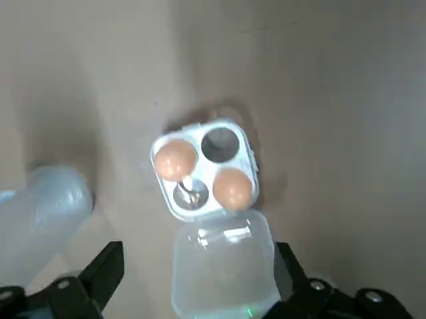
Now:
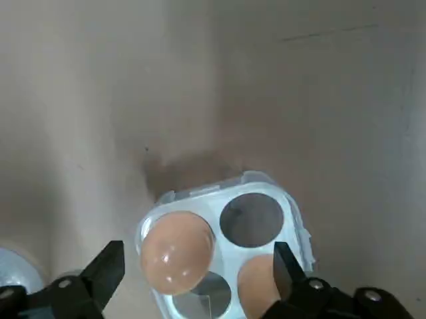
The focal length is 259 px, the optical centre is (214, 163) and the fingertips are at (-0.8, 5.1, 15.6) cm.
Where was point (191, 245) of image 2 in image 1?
[182, 154]
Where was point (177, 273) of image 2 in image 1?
[174, 169]
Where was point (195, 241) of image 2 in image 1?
[185, 153]
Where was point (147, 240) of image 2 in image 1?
[157, 154]
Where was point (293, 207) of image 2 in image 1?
[244, 136]
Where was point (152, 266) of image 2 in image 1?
[161, 164]
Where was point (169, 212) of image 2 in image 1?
[170, 139]
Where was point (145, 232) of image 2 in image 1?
[156, 150]
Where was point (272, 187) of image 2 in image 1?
[232, 123]
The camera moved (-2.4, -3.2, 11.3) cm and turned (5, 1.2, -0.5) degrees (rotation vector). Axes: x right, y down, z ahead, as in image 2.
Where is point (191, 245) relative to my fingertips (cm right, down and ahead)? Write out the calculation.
Same point in image 1: (182, 154)
Lens distortion: small
With the camera's turn undone = (182, 154) rotated by (-5, -1.2, 0.5) degrees = (176, 176)
Disparity in y = 176 - 245 = -69 px
Pixels from centre = 176 - 163 = 13 px
Depth = (focal length * move down - pixels from centre * move ahead) / disparity = (259 * (-3.2) - 13 * 11.3) / (-69) = (-828.8 - 146.9) / (-69) = -975.7 / (-69) = 14.1 cm
Right of the camera = (x - centre x) * depth / focal length = (191 - 214) * 14.1 / 259 = -1.3 cm
Down from the camera = (y - centre y) * depth / focal length = (245 - 163) * 14.1 / 259 = 4.5 cm
Offset = (right, down, depth) - fingertips = (-1.3, 4.5, 14.1) - (-0.8, 5.1, 15.6) = (-0.5, -0.6, -1.5) cm
Is that point where the fingertips would close? yes
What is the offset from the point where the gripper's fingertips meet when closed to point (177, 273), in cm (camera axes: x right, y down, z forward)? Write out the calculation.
Same point in image 1: (174, 169)
Lens distortion: small
With the camera's turn undone = (174, 169) rotated by (-5, -1.2, 0.5) degrees = (168, 191)
Disparity in y = 191 - 273 = -82 px
Pixels from centre = 191 - 163 = 28 px
Depth = (focal length * move down - pixels from centre * move ahead) / disparity = (259 * (-3.2) - 28 * 11.3) / (-82) = (-828.8 - 316.4) / (-82) = -1145.2 / (-82) = 14.0 cm
Right of the camera = (x - centre x) * depth / focal length = (177 - 214) * 14.0 / 259 = -2.0 cm
Down from the camera = (y - centre y) * depth / focal length = (273 - 163) * 14.0 / 259 = 5.9 cm
Offset = (right, down, depth) - fingertips = (-2.0, 5.9, 14.0) - (-0.8, 5.1, 15.6) = (-1.2, 0.8, -1.6) cm
Is that point where the fingertips would close? yes
